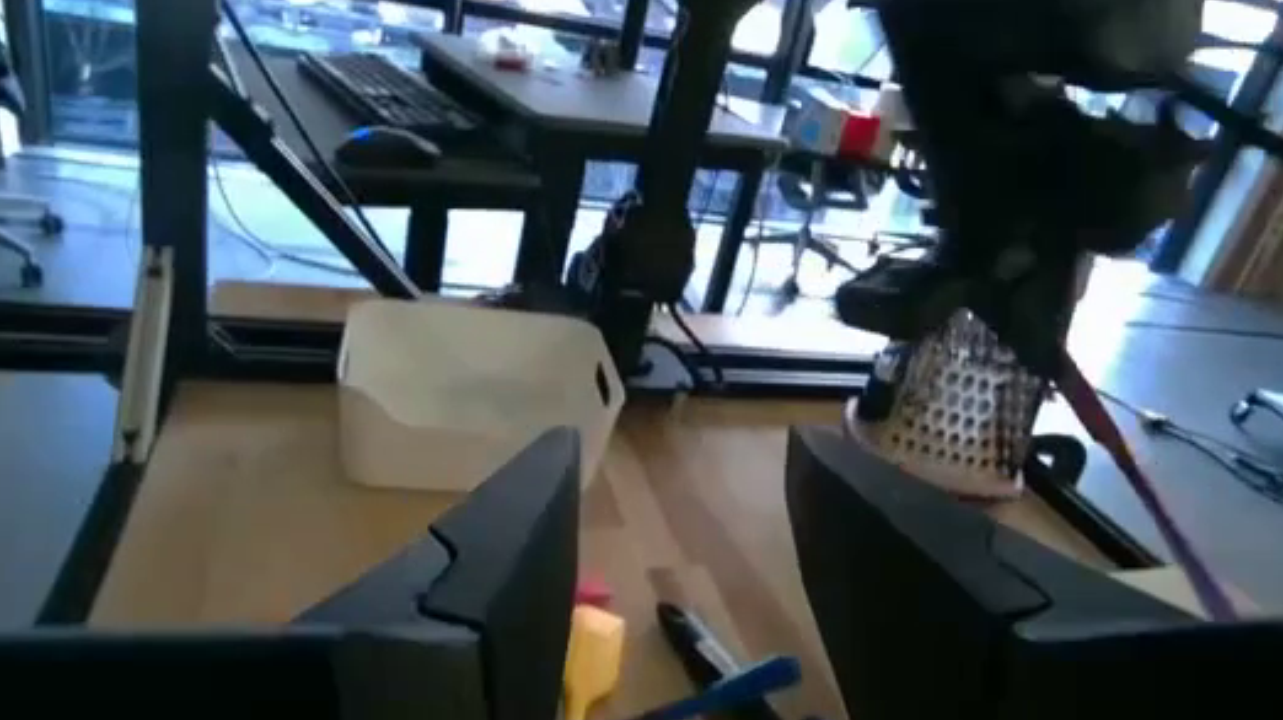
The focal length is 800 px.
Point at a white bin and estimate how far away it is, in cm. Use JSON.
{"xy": [465, 377], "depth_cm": 65.3}
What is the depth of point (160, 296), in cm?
55.5
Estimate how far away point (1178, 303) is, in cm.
473.2
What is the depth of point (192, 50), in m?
0.512
